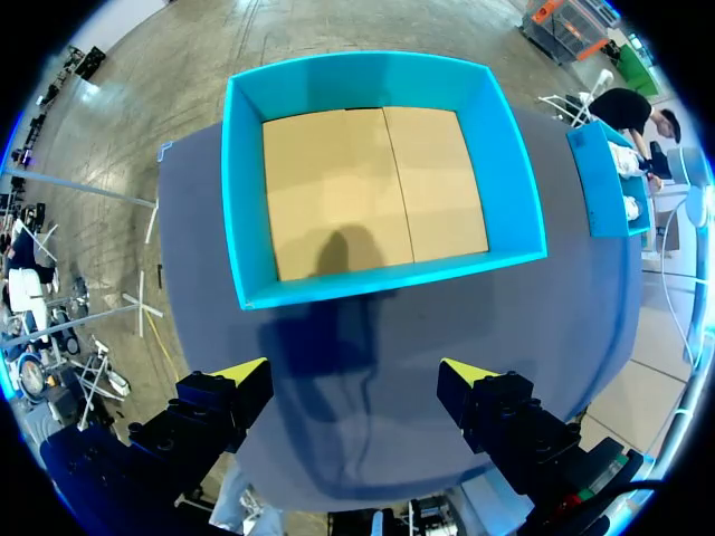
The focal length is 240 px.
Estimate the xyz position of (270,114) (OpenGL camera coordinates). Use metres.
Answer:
(-0.141, 0.264, -0.311)

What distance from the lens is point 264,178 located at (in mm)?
336

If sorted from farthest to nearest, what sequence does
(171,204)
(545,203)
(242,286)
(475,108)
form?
1. (545,203)
2. (171,204)
3. (475,108)
4. (242,286)

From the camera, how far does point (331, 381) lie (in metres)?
0.373

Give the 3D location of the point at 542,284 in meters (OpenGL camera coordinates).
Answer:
(0.398, -0.023, -0.389)

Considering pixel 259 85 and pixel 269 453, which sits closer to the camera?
pixel 259 85

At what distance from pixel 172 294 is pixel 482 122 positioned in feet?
2.032

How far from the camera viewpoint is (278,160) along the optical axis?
33.6cm

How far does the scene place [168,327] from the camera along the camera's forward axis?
1.116m

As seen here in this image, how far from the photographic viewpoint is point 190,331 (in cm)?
35.1

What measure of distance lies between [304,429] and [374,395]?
157 millimetres

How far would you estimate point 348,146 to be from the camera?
0.343m

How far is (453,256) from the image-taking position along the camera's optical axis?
1.193ft

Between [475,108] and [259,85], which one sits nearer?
[259,85]

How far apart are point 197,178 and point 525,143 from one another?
0.678 metres

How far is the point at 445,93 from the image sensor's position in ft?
0.951

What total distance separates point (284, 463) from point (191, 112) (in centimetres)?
189.4

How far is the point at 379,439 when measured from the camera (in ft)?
1.275

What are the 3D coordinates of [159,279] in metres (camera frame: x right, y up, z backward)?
(-1.210, -0.040, -1.086)

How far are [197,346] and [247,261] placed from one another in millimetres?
259

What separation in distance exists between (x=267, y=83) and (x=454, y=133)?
32.4 cm

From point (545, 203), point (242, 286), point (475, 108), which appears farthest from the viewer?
point (545, 203)
